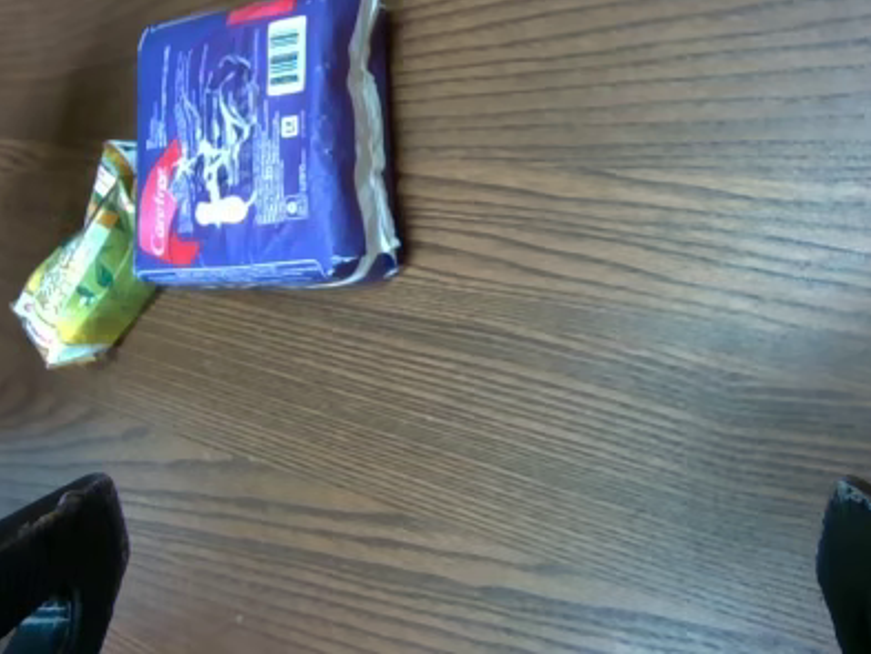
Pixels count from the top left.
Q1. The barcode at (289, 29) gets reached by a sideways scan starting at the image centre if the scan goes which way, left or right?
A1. left

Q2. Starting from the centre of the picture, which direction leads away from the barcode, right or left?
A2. right

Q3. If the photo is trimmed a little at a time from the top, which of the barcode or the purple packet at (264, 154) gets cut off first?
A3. the barcode

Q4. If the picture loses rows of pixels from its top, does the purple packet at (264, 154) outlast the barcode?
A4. yes

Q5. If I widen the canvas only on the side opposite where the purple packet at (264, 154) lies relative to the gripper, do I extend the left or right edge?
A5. right

